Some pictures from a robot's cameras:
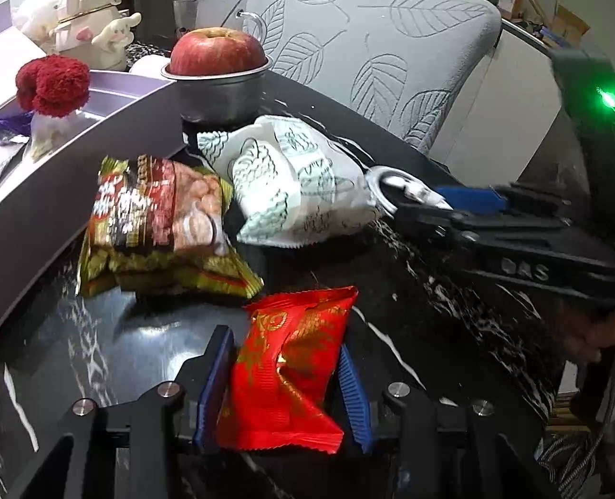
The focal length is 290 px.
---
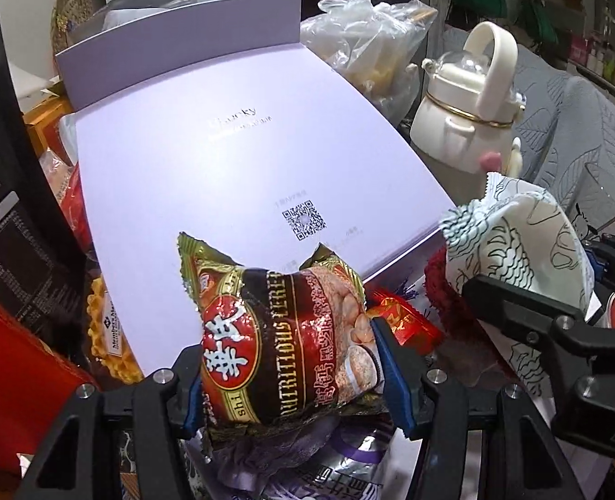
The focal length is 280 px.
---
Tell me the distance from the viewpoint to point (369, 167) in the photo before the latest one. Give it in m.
0.226
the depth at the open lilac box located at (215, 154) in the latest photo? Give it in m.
0.156
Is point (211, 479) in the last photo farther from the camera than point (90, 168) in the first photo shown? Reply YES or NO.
NO
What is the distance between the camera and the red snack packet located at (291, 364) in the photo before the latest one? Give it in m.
0.090
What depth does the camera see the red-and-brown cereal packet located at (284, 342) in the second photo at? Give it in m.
0.076
